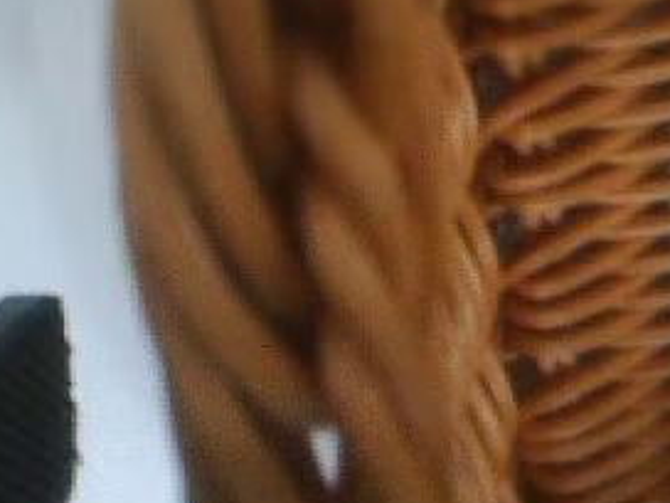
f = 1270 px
Distance from camera to the spot at x=535, y=388: does it exceed 7 cm?
yep
I'm trying to figure out if the spot at x=70, y=40 or the spot at x=30, y=371 is closer to the camera. Which?
the spot at x=30, y=371
If you measured from the camera, would the spot at x=119, y=415 or the spot at x=60, y=6 be closer?
the spot at x=60, y=6
How far into the scene is the spot at x=641, y=247, counting from the camera?
16.2 cm
Compute the depth of the spot at x=129, y=501 in camera coordinates.
17.4 cm
